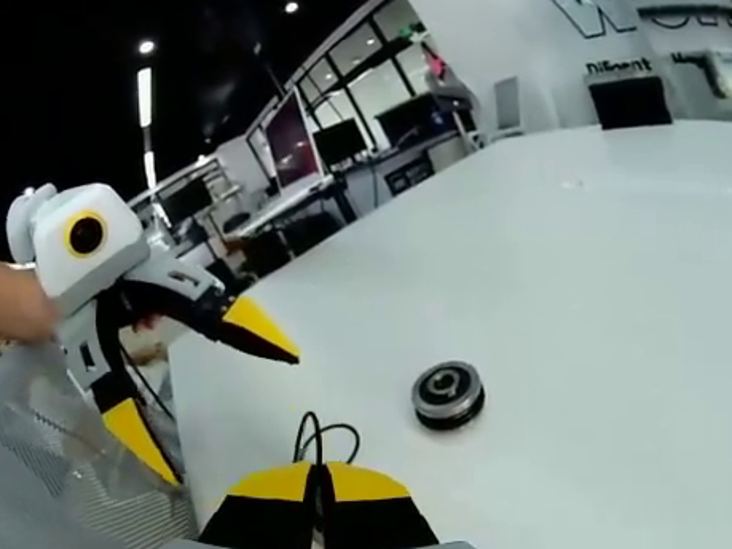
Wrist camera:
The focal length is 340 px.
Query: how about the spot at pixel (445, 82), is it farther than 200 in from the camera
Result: nope
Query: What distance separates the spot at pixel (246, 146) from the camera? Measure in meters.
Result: 4.345 m.
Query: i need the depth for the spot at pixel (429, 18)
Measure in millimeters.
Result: About 1841 mm from the camera.
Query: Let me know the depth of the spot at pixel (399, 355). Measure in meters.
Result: 0.259 m from the camera.
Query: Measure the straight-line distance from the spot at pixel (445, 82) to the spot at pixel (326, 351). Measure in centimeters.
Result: 224.5 cm
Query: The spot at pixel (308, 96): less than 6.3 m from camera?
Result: yep
